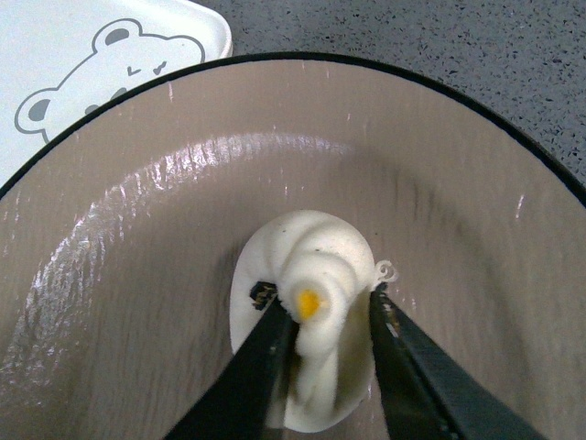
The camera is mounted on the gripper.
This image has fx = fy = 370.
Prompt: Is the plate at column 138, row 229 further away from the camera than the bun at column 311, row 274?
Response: Yes.

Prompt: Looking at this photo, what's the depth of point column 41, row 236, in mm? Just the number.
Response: 137

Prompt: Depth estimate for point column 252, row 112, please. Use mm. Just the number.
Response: 144

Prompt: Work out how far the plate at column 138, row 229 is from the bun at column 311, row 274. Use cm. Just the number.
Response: 9.2

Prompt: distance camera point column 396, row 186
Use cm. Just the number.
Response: 12.9

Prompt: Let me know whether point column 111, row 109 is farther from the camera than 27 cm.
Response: No.

